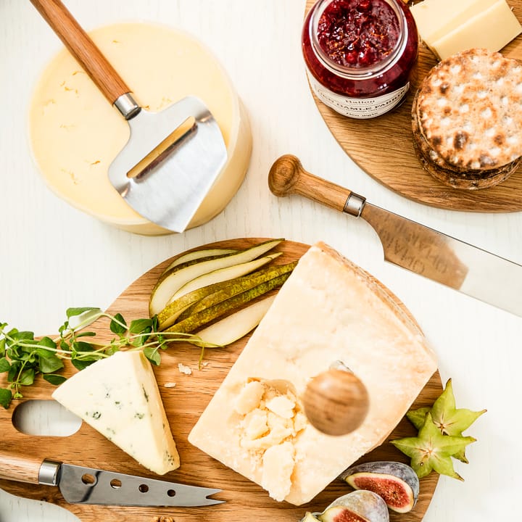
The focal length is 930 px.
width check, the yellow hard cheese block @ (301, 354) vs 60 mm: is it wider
Yes
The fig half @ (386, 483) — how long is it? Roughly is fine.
52 mm
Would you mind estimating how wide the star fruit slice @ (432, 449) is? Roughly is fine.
51 mm
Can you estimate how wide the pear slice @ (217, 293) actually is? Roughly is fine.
22 mm
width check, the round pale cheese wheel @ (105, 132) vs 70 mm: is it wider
Yes
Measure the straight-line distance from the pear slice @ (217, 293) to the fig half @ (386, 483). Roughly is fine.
181 mm
